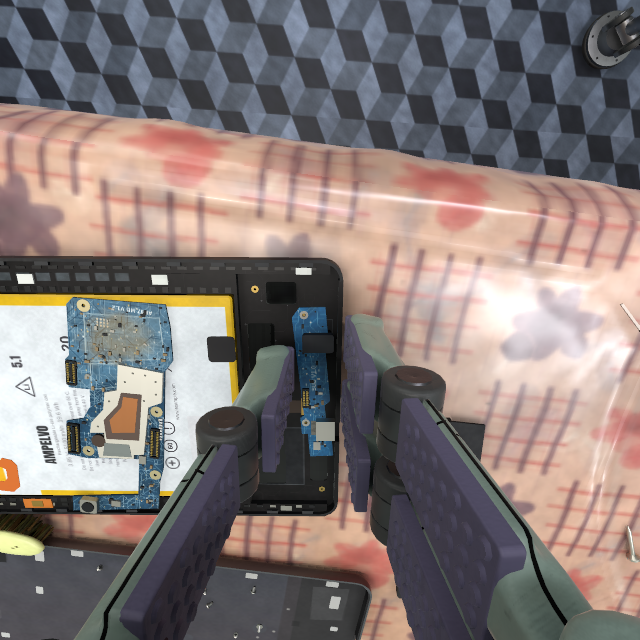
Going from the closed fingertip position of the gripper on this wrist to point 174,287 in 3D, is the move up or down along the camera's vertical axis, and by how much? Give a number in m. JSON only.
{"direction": "up", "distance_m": 0.037}

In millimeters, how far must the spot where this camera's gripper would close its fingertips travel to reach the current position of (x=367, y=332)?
28

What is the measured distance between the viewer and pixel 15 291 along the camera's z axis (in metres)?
0.145

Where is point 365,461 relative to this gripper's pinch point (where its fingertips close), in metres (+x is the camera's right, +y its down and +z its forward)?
(0.013, 0.014, -0.027)

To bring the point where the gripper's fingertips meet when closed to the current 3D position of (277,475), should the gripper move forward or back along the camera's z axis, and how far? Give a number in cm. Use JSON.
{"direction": "forward", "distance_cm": 4.7}

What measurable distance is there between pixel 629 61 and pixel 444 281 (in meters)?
1.004

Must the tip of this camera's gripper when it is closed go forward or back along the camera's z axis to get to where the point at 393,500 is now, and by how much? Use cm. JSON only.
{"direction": "back", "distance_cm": 4.0}

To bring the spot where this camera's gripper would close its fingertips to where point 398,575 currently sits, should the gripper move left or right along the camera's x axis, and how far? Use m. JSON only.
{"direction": "right", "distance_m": 0.018}

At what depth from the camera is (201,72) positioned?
0.786 m

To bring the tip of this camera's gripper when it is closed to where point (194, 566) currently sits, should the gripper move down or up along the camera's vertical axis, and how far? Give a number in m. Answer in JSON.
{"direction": "down", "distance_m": 0.019}

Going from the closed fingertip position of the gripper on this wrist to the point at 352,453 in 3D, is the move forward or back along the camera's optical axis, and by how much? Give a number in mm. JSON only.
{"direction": "back", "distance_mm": 19}

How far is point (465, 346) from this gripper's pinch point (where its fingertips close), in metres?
0.069

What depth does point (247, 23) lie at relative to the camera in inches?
29.88

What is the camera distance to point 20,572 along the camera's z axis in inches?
7.73

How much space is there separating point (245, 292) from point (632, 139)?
1.051 metres

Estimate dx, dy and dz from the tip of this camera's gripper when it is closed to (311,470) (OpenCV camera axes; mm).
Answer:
(-3, 45, 46)

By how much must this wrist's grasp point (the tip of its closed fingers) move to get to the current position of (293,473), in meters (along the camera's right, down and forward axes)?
(-0.012, 0.047, 0.046)

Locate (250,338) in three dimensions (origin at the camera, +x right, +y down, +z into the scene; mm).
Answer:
(-28, 8, 154)

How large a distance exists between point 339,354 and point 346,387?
0.016m

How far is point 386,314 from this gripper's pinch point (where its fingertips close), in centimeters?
4.6
